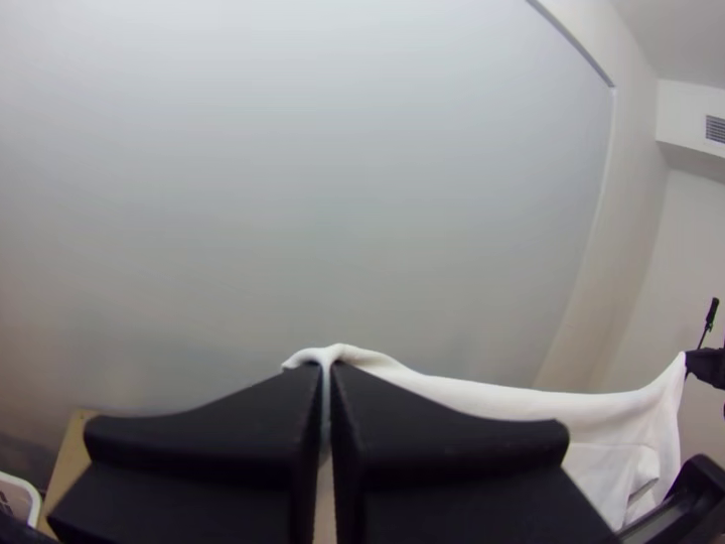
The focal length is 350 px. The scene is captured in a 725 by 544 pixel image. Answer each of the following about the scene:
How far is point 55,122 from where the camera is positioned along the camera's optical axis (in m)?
0.389

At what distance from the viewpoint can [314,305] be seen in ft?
2.323

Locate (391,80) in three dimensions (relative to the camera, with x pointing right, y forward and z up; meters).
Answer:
(0.067, 0.631, 0.390)

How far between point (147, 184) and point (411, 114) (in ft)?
1.750

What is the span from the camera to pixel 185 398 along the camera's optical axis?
0.642 metres

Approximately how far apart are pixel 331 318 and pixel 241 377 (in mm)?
233

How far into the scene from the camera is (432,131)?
703 mm

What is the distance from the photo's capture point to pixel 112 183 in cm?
47.5

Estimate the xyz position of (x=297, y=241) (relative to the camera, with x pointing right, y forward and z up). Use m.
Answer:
(-0.123, 0.653, 0.059)

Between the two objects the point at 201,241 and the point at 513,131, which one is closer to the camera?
the point at 201,241

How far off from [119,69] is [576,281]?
1.475 m

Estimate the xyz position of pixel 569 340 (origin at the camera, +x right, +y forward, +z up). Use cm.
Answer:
(81.7, 116.9, -25.7)

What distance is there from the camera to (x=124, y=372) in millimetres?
569

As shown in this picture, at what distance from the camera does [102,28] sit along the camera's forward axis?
36.9 cm

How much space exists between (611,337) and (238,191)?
1538 millimetres

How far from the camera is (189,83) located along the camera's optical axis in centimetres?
48.3

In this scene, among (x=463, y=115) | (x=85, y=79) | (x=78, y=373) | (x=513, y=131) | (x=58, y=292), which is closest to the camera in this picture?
(x=85, y=79)

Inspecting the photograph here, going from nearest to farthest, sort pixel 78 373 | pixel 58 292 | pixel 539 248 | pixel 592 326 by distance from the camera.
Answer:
pixel 58 292 < pixel 78 373 < pixel 539 248 < pixel 592 326

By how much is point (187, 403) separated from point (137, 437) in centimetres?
75.2

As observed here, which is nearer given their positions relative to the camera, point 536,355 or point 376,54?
point 376,54

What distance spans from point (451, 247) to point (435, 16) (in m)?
0.554

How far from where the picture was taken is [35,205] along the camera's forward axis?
41.2 centimetres

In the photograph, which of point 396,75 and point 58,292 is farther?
point 396,75
